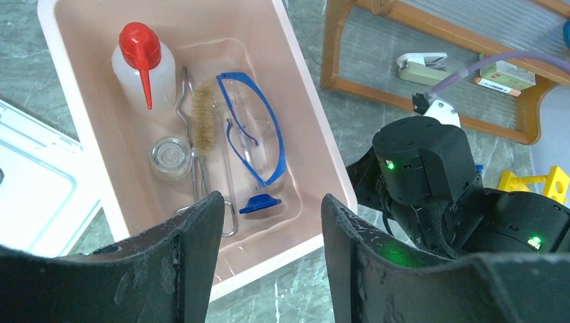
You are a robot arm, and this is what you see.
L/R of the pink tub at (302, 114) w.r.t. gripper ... Right.
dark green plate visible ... No.
